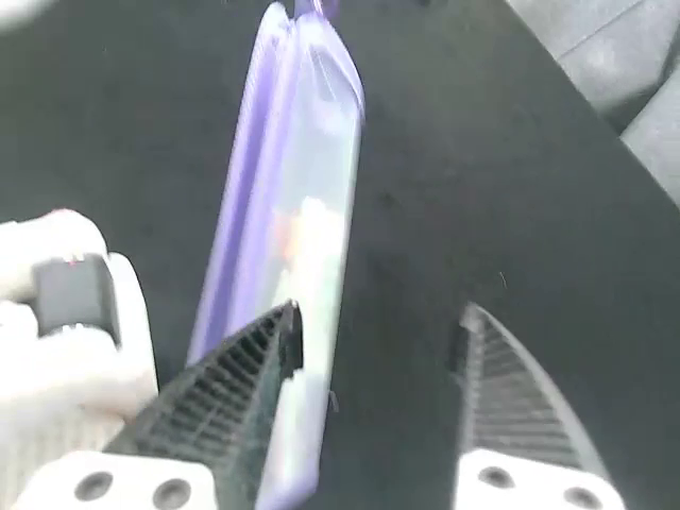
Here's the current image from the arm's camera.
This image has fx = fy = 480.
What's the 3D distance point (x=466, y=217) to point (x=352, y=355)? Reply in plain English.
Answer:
Looks like 170 millimeters.
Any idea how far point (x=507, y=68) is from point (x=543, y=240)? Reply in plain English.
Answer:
Best guess: 242 millimeters.
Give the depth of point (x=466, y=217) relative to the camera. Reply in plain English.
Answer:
Its depth is about 421 millimeters.
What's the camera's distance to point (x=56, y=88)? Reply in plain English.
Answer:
The camera is 415 millimeters from point (x=56, y=88).
